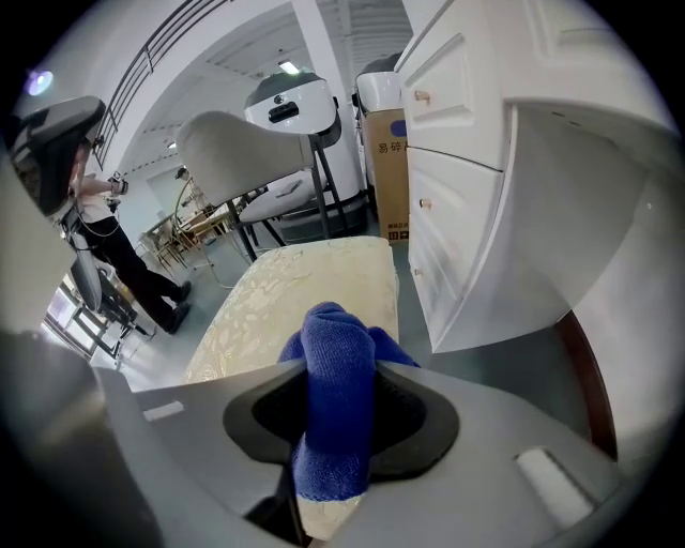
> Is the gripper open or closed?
Closed on a piece of fabric
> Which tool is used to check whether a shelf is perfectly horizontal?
A spirit level
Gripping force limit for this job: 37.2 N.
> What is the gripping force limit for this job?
37.2 N
> Need depth of the cloth at (336, 397) from the camera.
0.070m.
> What is the depth value of the cardboard box at (392, 171)?
0.643m.
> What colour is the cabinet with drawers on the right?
The cabinet is white.
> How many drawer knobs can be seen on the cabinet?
Three knobs
> please estimate depth for the seat at (306, 289)
0.183m.
